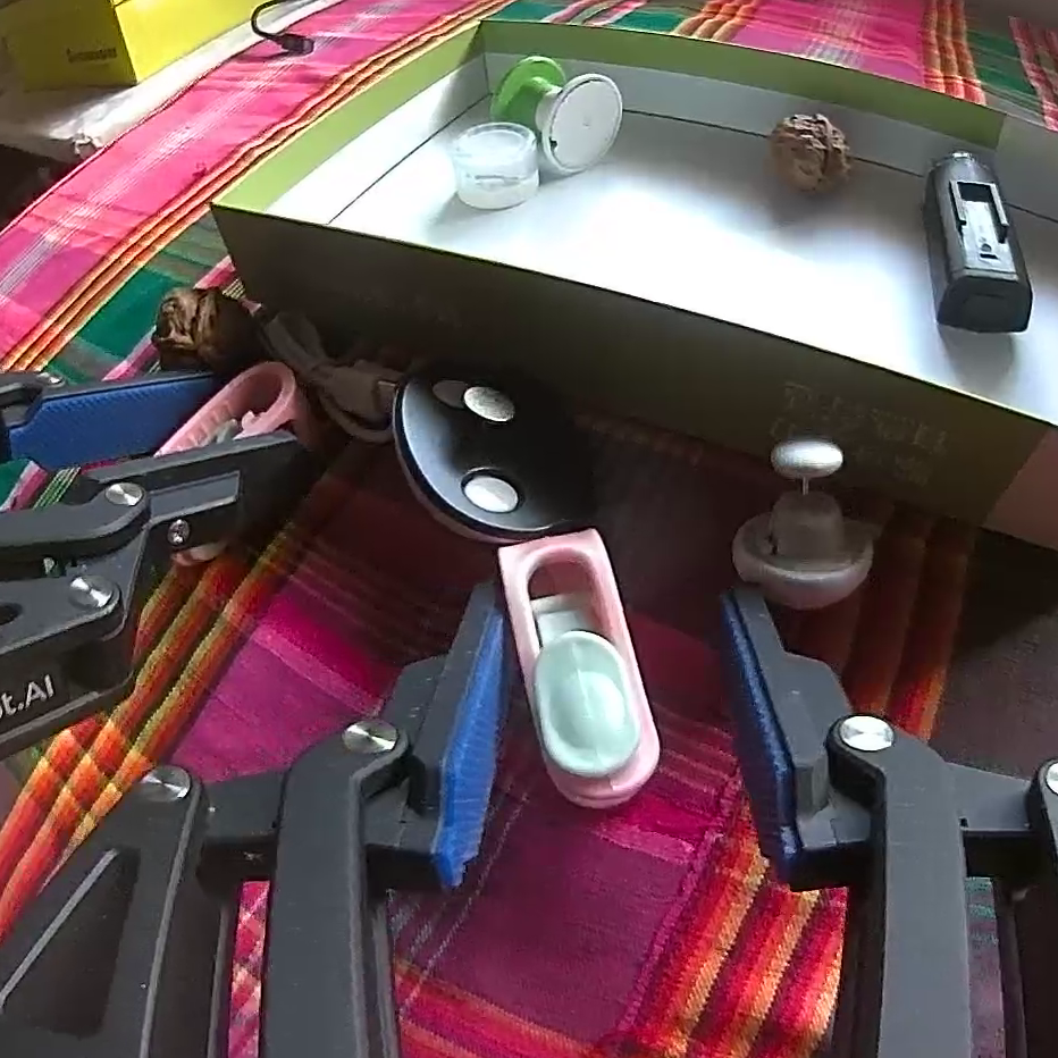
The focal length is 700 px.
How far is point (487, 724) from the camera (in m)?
0.089
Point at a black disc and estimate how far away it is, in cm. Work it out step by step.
Pixel: (487, 462)
Endpoints: (489, 544), (500, 390)
Size in pixels = √((500 - 489)² + (544 - 390)²) = 154 px
Actual size ≈ 3.0 cm
Depth = focal length · actual size / size in pixels = 700 · 3.0 / 154 = 13.6 cm
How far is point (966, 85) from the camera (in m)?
0.284
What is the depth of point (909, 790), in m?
0.065
